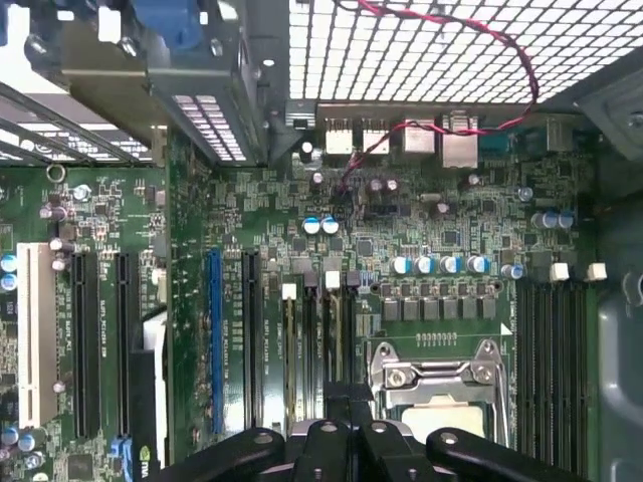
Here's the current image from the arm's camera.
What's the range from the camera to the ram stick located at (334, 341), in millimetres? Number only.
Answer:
204
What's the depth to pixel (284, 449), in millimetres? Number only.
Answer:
100
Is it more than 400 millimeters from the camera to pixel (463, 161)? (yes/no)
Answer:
No.
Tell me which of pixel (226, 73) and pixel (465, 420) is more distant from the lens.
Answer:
pixel (465, 420)
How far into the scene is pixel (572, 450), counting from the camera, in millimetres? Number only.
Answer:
212
